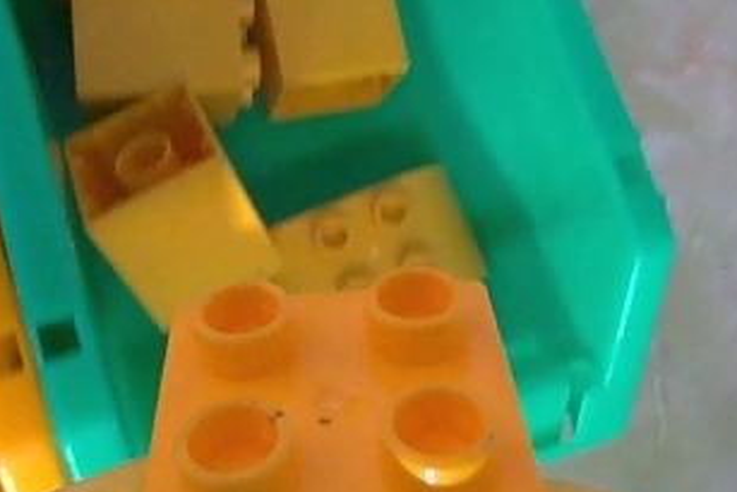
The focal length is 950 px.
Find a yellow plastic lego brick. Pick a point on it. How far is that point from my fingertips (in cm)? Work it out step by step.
Where the fingertips would meet: at (354, 464), depth ≈ 9.5 cm
Yellow plastic lego brick: at (330, 27), depth ≈ 22.9 cm
Forward = object depth - fingertip depth = 22.9 - 9.5 = 13.4 cm
Right of the fingertips ≈ -0.4 cm
Down from the fingertips ≈ -6.4 cm
Total distance = √(forward² + right² + down²) = √(13.4² + (-0.4)² + (-6.4)²) = 14.9 cm
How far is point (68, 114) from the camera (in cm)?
23.0
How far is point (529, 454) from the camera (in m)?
0.08
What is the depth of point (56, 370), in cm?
15.7
